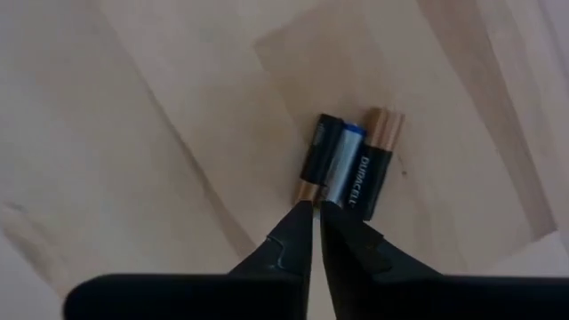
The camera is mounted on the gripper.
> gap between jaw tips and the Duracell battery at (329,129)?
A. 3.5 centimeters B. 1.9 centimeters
A. 3.5 centimeters
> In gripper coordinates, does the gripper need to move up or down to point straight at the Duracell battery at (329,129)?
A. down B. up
B. up
